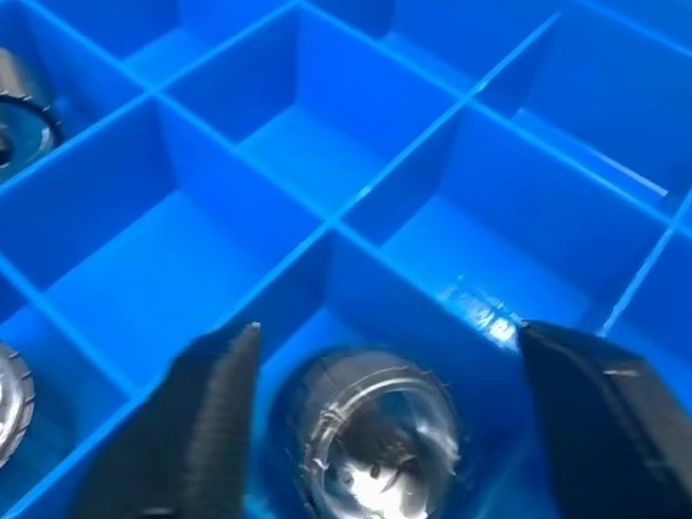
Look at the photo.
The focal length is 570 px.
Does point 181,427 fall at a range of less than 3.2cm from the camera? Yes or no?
no

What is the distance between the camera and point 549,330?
The camera is 10.0cm from point 549,330.

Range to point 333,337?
Approximately 13.7cm.

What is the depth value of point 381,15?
Point 381,15 sits about 19.3cm away.

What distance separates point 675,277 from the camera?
That's 13.1cm.

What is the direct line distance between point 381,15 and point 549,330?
The distance is about 13.6cm.

